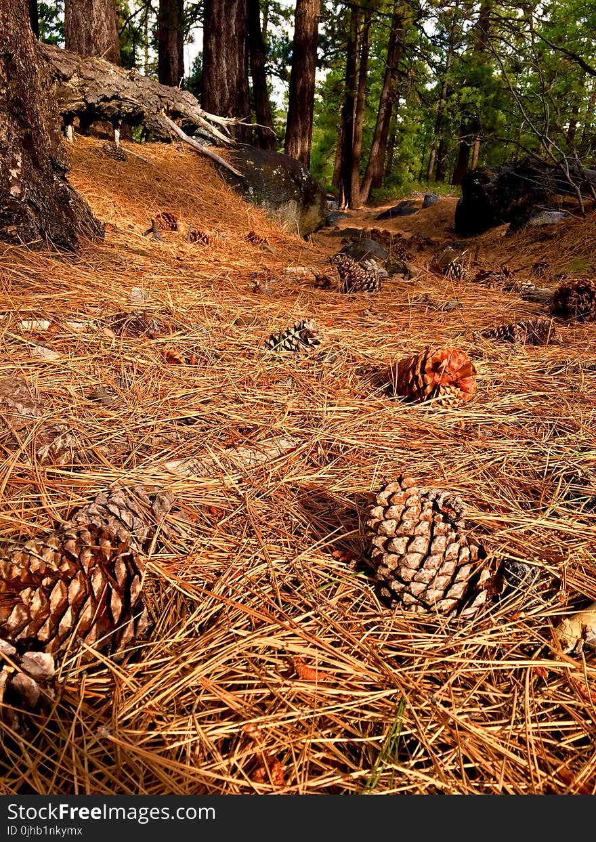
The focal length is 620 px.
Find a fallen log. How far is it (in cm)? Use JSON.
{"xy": [128, 99], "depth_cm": 447.8}
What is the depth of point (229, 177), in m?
4.784
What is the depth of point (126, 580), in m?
1.646
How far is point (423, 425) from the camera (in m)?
2.241
